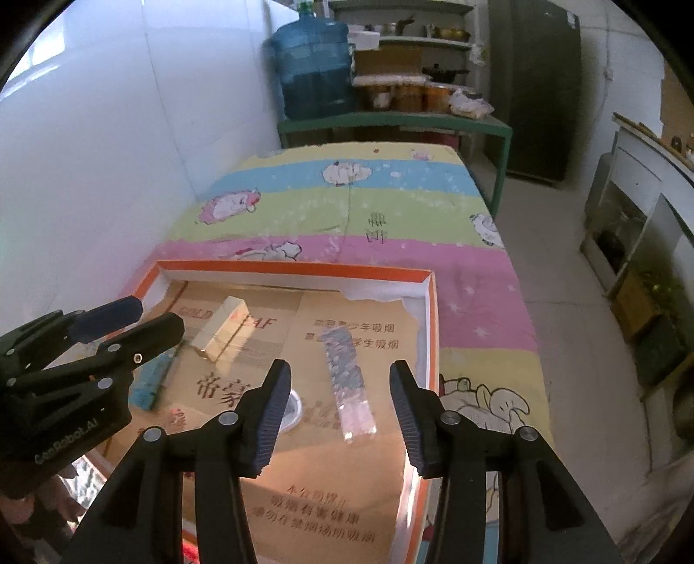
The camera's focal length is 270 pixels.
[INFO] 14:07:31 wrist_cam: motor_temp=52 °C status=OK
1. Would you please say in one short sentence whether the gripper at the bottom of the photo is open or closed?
The gripper is open.
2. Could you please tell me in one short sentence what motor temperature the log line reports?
The reported motor temperature is 52 °C.
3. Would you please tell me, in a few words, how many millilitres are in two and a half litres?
2,500 millilitres
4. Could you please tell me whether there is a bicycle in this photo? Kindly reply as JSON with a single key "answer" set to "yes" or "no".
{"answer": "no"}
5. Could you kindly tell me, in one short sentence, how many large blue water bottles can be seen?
There is one large blue water bottle.
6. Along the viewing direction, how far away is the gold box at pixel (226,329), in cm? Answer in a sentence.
The gold box at pixel (226,329) appears at a camera distance of 20.4 centimeters.
